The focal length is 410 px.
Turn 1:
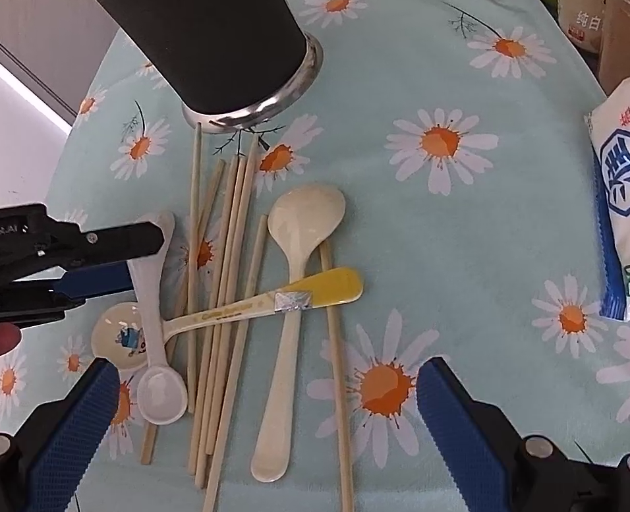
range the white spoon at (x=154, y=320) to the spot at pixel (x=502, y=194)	197 millimeters
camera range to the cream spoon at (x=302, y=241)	202 millimeters
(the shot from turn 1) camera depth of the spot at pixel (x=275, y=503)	160 millimeters
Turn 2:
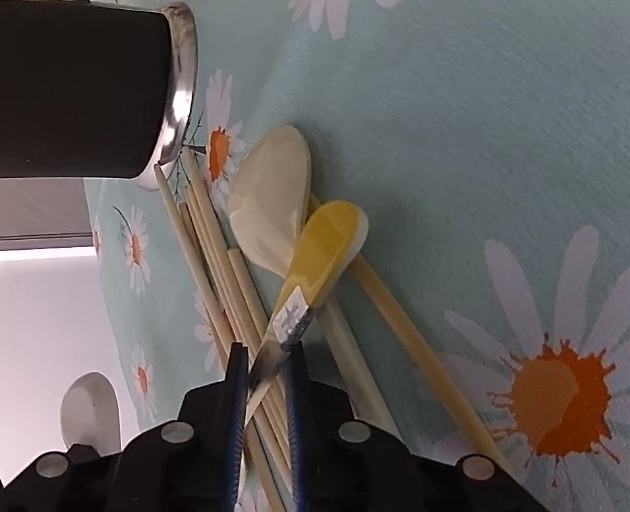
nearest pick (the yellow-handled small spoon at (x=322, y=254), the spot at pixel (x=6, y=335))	The yellow-handled small spoon at (x=322, y=254)
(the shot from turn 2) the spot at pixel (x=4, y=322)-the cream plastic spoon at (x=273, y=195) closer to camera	The cream plastic spoon at (x=273, y=195)
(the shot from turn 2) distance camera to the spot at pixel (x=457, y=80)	80 millimeters
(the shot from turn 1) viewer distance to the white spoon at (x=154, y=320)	209 millimeters
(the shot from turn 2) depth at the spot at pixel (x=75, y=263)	1486 millimeters
